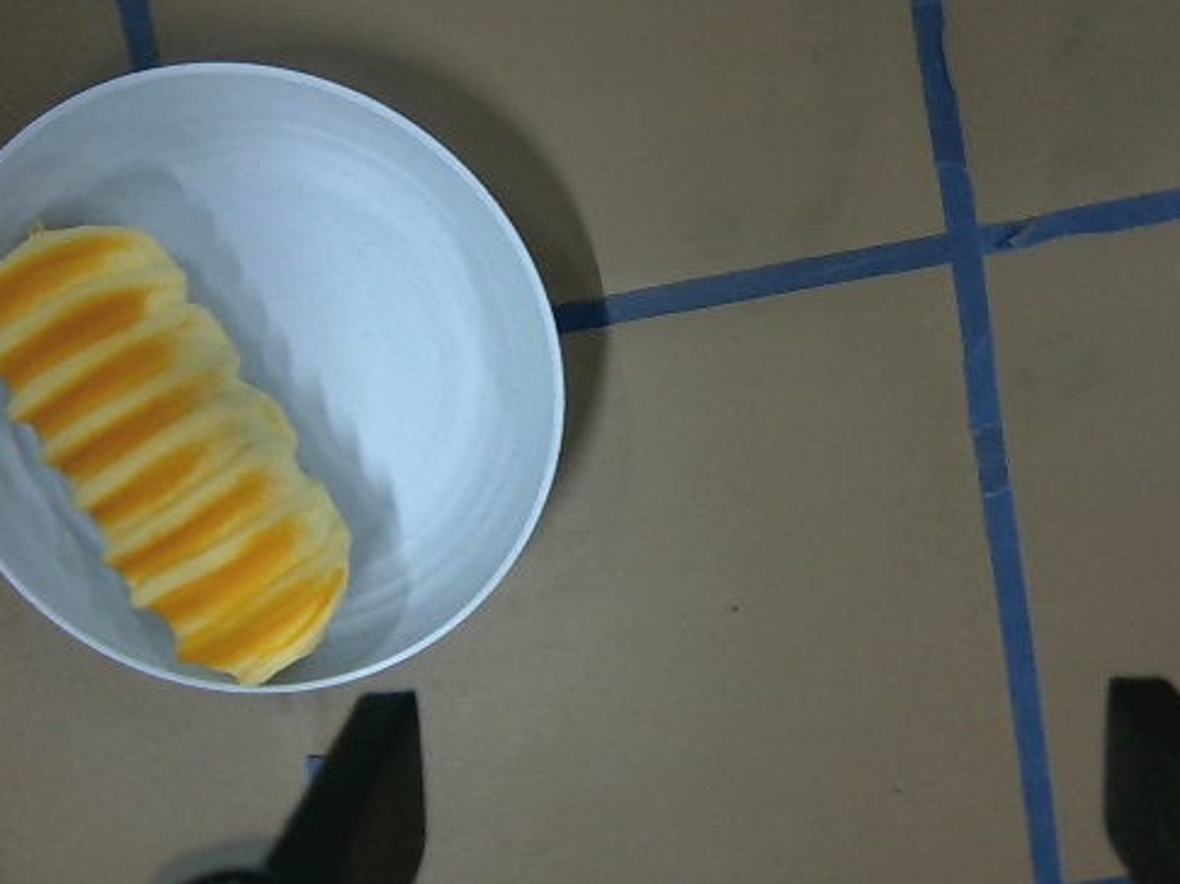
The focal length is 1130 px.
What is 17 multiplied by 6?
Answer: 102
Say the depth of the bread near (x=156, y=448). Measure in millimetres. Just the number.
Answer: 334
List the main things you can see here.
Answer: White dish, striped bread, blue tape, black gripper fingers
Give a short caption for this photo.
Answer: Toy-like bread in a white dish
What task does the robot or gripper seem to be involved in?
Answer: Handling bread and a dish
